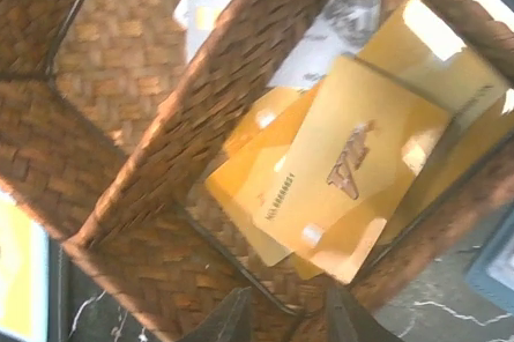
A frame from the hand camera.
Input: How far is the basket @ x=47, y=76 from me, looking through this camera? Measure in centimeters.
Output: 25.2
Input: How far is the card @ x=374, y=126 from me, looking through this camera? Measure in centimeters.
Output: 21.4
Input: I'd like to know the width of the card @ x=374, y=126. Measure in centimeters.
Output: 5.4
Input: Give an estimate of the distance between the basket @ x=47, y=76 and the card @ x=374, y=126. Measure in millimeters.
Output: 168
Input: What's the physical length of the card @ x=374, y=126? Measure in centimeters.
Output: 9.0
